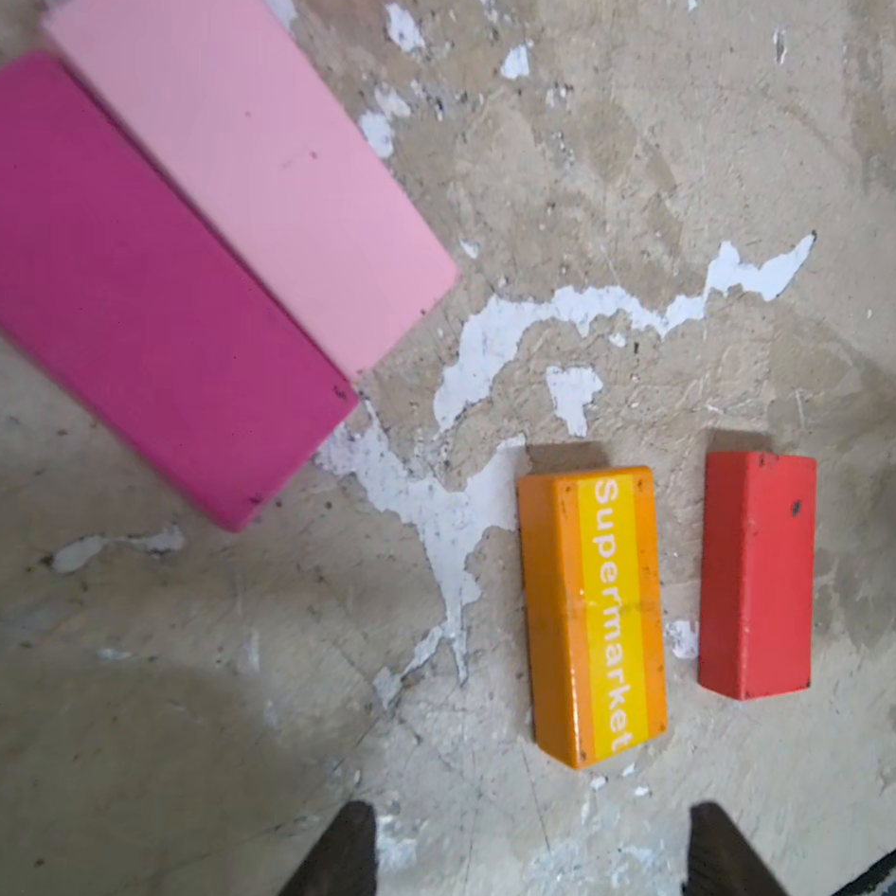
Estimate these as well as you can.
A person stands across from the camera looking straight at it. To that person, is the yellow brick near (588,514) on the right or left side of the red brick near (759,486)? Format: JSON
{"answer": "right"}
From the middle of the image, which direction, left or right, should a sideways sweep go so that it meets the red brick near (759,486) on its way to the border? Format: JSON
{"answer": "right"}
